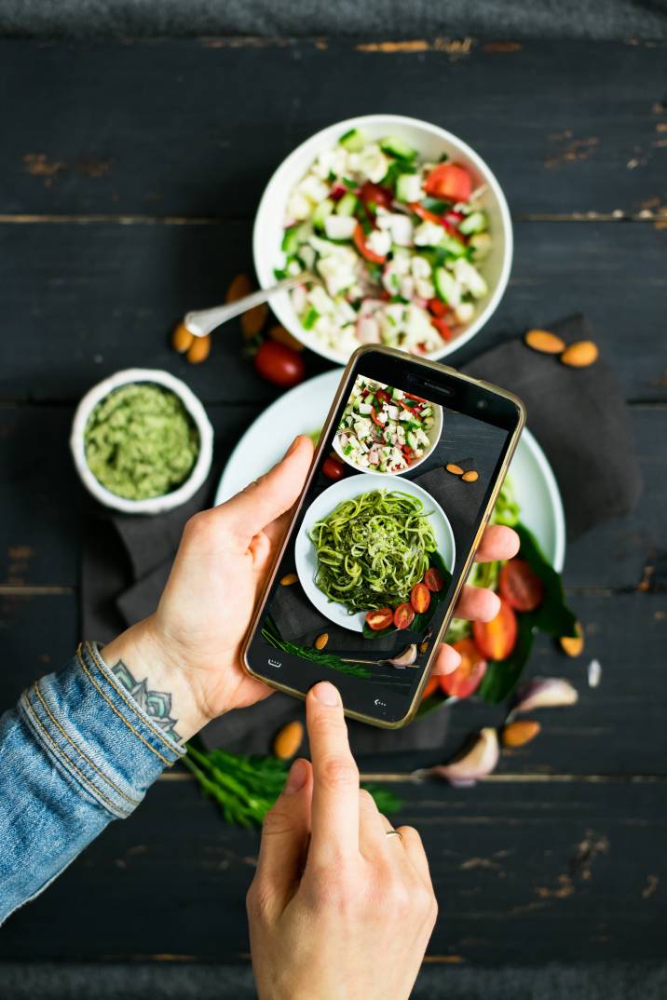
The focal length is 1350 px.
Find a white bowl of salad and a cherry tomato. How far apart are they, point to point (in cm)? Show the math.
White bowl of salad: at (385, 239), depth ~ 98.7 cm
Cherry tomato: at (497, 633), depth ~ 101.2 cm
Offset in the image plane ~ 30.2 cm
Depth offset = 101.2 - 98.7 = 2.5 cm
Distance = sqrt(offset in the image plane**2 + depth offset**2) = sqrt(30.2**2 + 2.5**2) = 30.3 cm
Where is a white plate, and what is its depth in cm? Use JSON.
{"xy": [314, 414], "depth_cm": 100.0}
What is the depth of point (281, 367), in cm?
101.7
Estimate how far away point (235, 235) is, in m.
1.045
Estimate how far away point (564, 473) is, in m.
1.025
